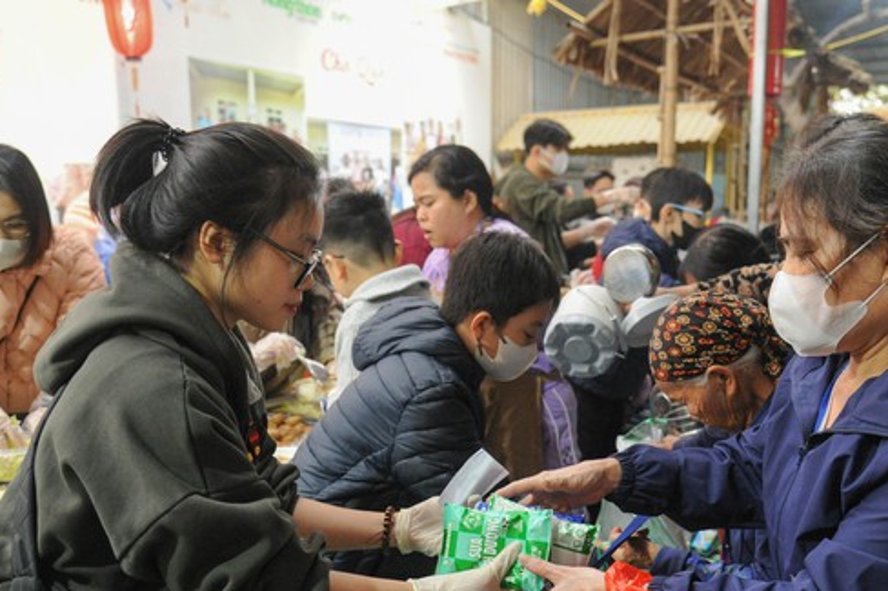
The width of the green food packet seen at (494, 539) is 0.1 meters.
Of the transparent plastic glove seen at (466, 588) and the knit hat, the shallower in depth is the transparent plastic glove.
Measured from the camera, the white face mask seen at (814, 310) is 1.5 meters away.
